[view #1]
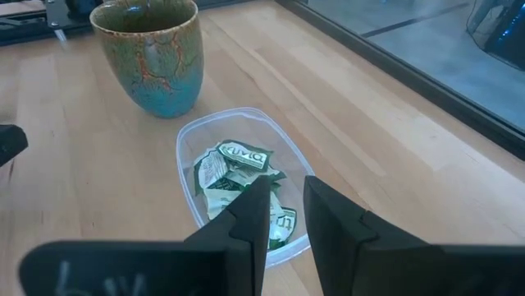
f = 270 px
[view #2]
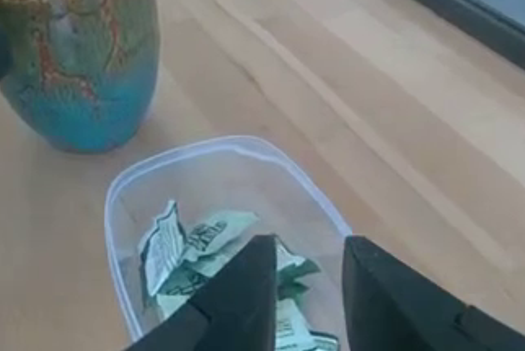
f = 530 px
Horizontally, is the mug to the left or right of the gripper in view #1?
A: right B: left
B: left
